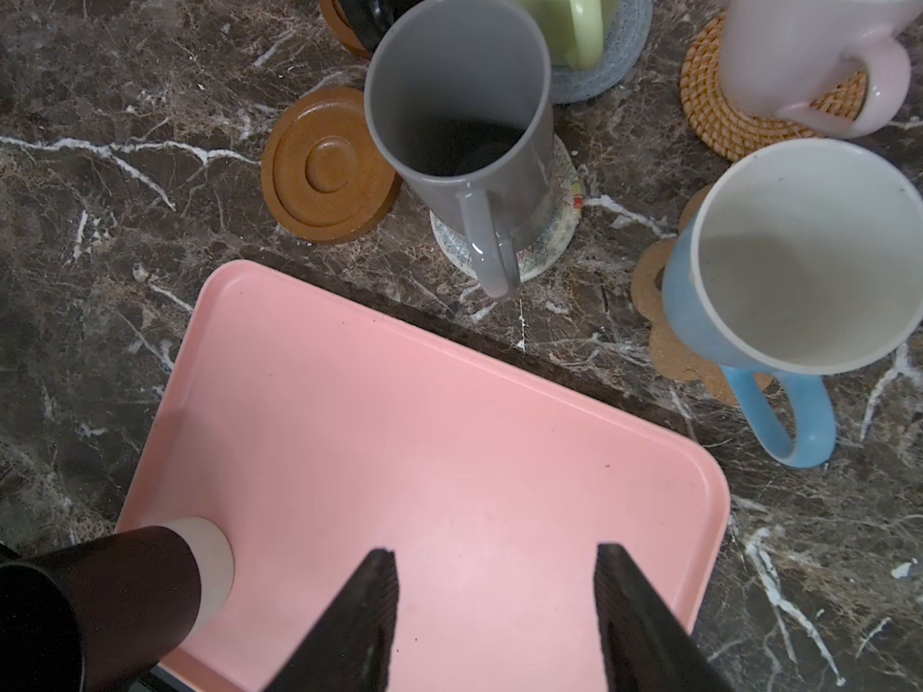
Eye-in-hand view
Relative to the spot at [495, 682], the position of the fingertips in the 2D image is higher.
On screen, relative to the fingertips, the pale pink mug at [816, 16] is higher.
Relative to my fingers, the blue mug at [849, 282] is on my right.
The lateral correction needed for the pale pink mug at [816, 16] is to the right.
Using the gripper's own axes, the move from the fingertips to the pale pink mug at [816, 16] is 5.2 in right, 4.7 in up and 5.9 in forward.
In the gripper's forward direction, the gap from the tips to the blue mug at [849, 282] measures 4.3 in.
